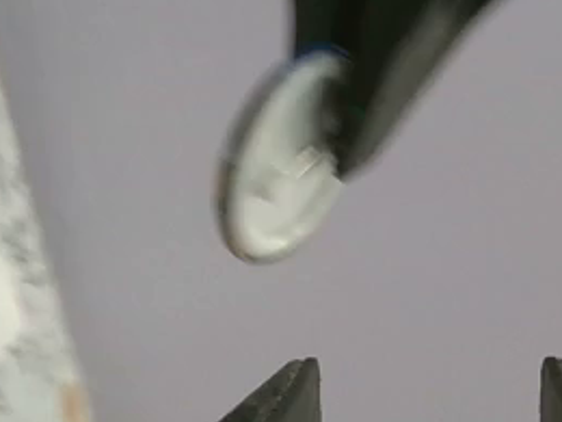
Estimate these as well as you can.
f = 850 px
I'm trying to figure out how much farther back the point at (269, 362) is than the point at (467, 44). Any idea?
Approximately 112 mm.
Find out if the point at (448, 234) is farther than 1500 mm from the camera
nope
What distance separates the point at (1, 373) from the camera?
It's roughly 584 mm from the lens.
What's the distance from my viewpoint to the point at (435, 187)?
Looks like 693 mm.
In this picture, how far from the camera is the point at (264, 126)?
The point at (264, 126) sits about 138 mm away.
Quick one: depth of the point at (124, 24)?
Roughly 660 mm from the viewpoint.
